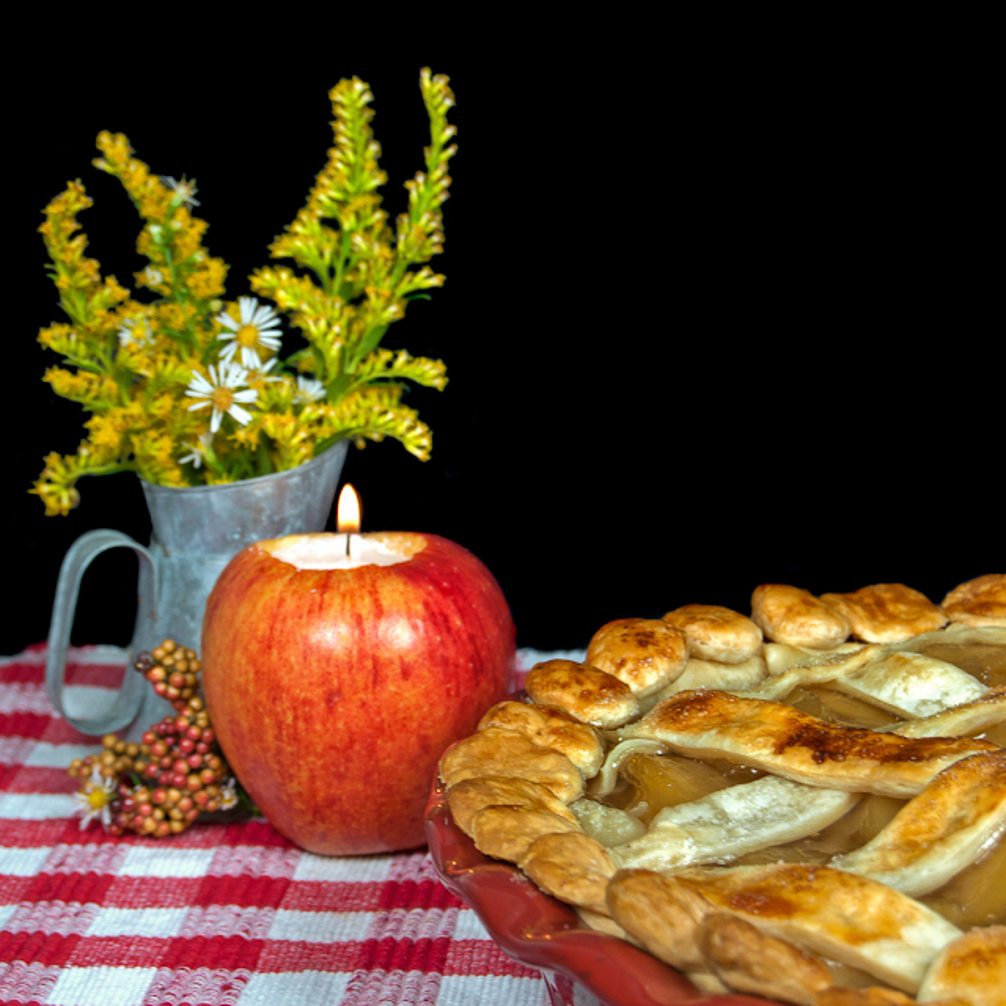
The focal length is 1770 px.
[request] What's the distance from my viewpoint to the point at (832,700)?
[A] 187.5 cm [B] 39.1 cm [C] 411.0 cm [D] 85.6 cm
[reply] B
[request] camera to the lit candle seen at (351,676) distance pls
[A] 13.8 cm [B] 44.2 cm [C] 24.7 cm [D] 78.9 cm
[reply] B
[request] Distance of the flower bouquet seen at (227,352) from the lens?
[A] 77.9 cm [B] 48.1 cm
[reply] B
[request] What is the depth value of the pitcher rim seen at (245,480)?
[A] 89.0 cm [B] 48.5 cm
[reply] B
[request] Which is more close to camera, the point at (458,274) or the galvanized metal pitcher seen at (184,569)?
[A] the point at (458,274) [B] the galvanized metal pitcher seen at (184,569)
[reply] B
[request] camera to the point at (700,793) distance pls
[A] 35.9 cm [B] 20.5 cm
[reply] A
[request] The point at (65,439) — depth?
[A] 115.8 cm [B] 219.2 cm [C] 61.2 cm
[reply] C
